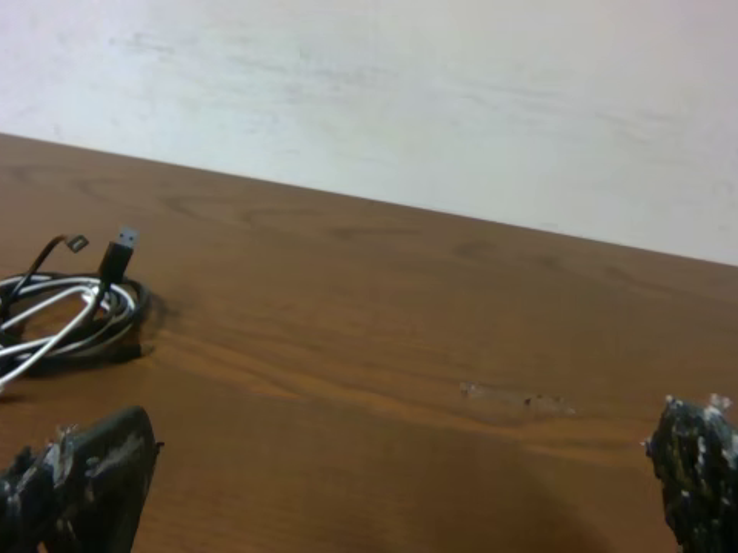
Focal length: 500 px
front-most of the spot at (603, 57), the spot at (245, 426) = the spot at (245, 426)
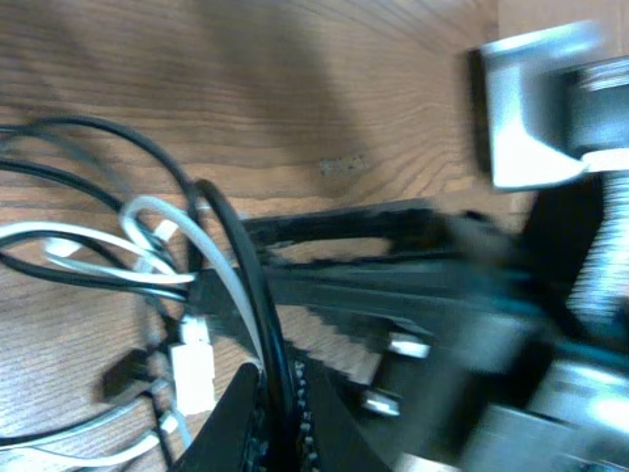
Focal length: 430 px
front-most of the spot at (468, 300), the spot at (64, 188) = the spot at (468, 300)
